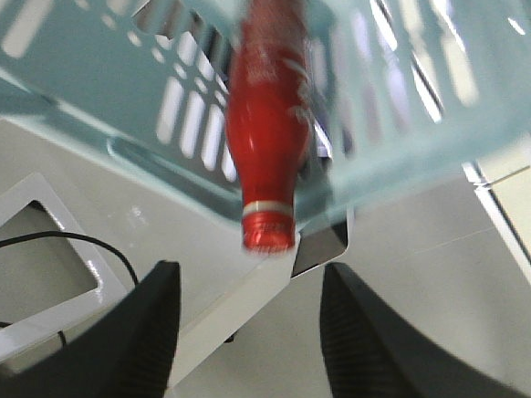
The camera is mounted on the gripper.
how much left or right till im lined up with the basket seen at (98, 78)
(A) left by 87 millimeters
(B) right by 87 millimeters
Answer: (A) left by 87 millimeters
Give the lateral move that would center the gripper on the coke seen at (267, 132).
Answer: right by 9 millimeters
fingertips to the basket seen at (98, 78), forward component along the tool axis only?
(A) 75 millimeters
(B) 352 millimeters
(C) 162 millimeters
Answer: (C) 162 millimeters
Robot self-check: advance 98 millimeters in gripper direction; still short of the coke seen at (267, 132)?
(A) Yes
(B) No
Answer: (A) Yes
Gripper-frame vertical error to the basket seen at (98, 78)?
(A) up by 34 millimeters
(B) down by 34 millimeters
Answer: (A) up by 34 millimeters
